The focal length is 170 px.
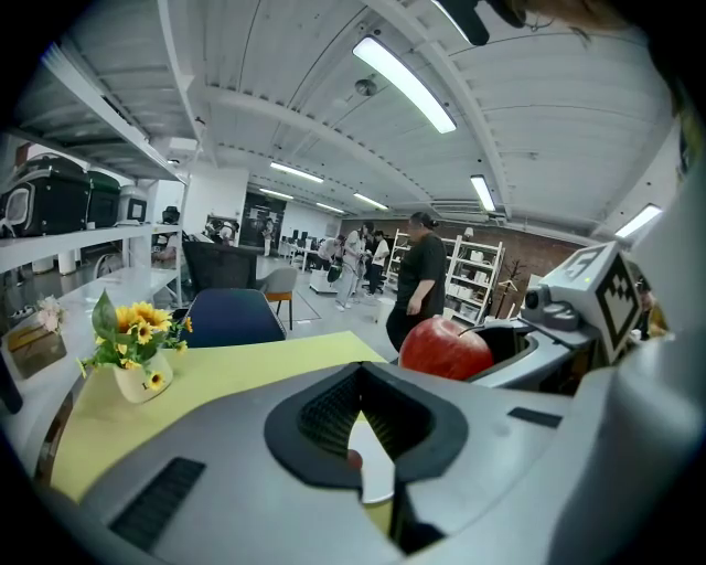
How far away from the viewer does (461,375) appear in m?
0.090

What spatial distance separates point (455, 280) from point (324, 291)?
10.107 feet

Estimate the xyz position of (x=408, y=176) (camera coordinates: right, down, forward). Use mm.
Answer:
(1124, -2198, 3071)

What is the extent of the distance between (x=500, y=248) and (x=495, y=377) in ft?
12.984

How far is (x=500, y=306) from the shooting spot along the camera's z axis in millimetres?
2882

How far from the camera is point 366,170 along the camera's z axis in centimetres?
325.0

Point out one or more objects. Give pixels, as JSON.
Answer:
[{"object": "plate", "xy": [371, 470]}]

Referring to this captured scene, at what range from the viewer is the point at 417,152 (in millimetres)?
2220

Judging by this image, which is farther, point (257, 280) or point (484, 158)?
point (484, 158)

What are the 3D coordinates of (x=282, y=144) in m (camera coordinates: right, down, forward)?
(-1.415, -2.696, 2.586)

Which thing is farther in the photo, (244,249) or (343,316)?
(343,316)

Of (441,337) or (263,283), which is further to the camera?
(263,283)

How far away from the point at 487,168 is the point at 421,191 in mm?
1705

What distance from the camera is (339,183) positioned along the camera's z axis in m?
4.211

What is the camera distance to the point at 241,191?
3957 mm

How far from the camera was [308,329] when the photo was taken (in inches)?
79.21

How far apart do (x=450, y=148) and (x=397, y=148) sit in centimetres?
84.3

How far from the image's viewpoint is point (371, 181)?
12.368 feet
